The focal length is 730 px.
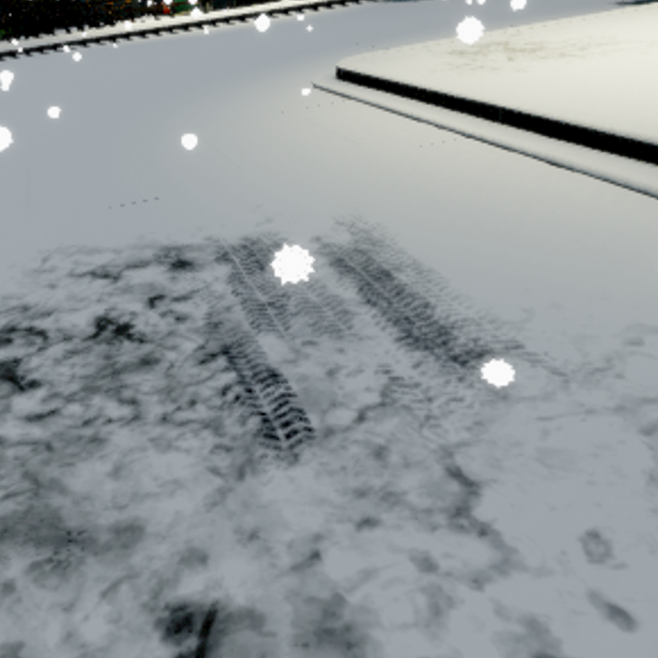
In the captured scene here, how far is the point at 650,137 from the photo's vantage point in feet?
20.2

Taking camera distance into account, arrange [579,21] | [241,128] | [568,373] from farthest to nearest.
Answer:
[579,21], [241,128], [568,373]

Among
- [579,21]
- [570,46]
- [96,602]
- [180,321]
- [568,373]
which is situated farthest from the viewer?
[579,21]

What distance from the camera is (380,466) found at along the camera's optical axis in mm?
3167

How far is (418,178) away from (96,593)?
497 cm

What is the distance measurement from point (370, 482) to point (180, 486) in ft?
2.59

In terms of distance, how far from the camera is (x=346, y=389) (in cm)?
369

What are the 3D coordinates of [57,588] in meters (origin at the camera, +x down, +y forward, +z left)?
(0.93, 2.64, 1.00)

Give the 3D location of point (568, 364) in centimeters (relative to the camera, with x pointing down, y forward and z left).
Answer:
(14, 381, -112)

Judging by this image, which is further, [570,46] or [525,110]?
[570,46]

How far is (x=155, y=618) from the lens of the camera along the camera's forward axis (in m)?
2.53

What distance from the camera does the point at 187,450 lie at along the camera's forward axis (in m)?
3.33

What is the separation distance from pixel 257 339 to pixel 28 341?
4.78 feet

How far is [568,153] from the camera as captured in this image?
22.0 ft

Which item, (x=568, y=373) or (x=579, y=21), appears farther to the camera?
(x=579, y=21)

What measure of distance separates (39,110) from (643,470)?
12294 mm

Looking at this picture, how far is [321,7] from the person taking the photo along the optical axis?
26.5 meters

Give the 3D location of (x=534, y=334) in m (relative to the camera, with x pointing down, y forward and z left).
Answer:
(0.00, 4.07, -1.04)

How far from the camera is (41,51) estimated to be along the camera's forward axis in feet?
77.4

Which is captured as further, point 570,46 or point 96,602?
point 570,46

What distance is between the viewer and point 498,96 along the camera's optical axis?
26.7 feet

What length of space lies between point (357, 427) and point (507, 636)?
3.75ft

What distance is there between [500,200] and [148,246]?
2826 mm
